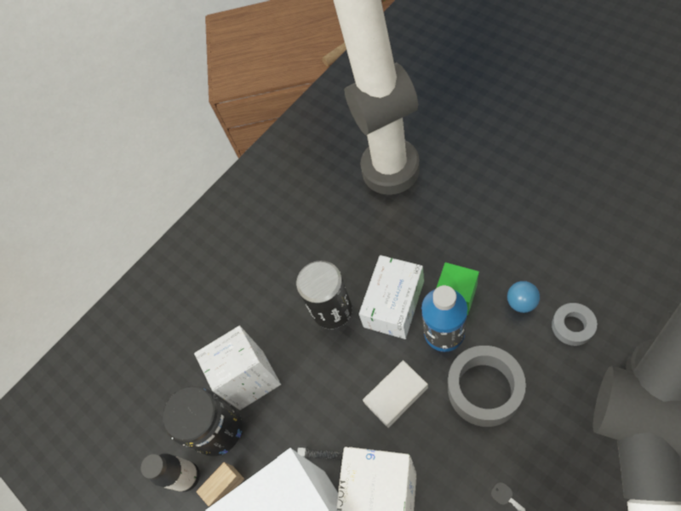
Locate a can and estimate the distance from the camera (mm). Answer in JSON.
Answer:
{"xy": [324, 294], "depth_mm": 845}

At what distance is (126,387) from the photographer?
0.961 metres

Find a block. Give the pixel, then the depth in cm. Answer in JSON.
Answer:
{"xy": [396, 393], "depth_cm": 86.3}

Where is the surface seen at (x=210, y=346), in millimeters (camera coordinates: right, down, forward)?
(-183, 128, 836)

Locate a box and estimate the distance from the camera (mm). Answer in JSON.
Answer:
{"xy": [392, 296], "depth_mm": 894}

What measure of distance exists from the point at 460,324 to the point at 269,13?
3.726 ft

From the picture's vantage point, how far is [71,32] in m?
2.458

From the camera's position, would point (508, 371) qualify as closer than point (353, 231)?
Yes

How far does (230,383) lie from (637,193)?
2.341 feet

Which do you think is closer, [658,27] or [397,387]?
[397,387]

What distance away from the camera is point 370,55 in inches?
31.69

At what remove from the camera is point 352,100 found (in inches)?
34.61

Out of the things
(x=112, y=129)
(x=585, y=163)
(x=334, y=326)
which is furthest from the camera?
(x=112, y=129)

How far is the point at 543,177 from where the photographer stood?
1013 millimetres

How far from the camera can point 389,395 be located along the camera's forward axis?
2.832 ft

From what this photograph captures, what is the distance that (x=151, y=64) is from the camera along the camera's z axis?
229.9 cm

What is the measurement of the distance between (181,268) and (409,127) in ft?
1.601

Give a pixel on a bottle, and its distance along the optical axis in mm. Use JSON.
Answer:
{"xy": [444, 318], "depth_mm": 807}

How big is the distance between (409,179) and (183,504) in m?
0.624

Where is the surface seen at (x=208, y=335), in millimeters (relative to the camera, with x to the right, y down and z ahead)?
(-217, 131, 979)

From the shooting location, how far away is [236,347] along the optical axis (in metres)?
0.829
